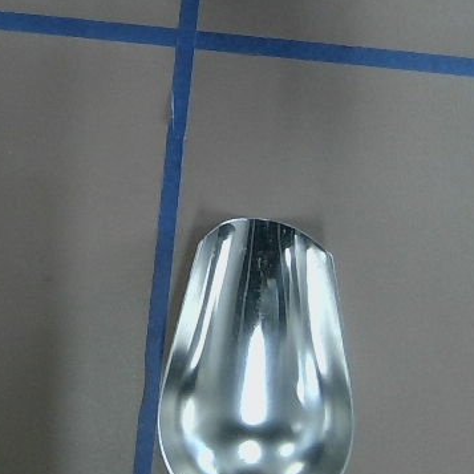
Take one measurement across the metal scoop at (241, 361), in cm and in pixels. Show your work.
True size ~ 9.5 cm
Opposite edges: (166, 361), (345, 361)
Size in pixels = 345 - 166 = 179 px
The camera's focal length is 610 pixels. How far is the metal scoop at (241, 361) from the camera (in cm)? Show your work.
Distance = focal length * true size / size in pixels = 610 * 9.5 / 179 = 32.4 cm
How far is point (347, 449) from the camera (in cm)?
32.1
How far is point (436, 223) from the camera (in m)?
0.339
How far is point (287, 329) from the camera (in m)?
0.326
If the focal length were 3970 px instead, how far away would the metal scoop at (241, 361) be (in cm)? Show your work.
Distance = focal length * true size / size in pixels = 3970 * 9.5 / 179 = 210.7 cm
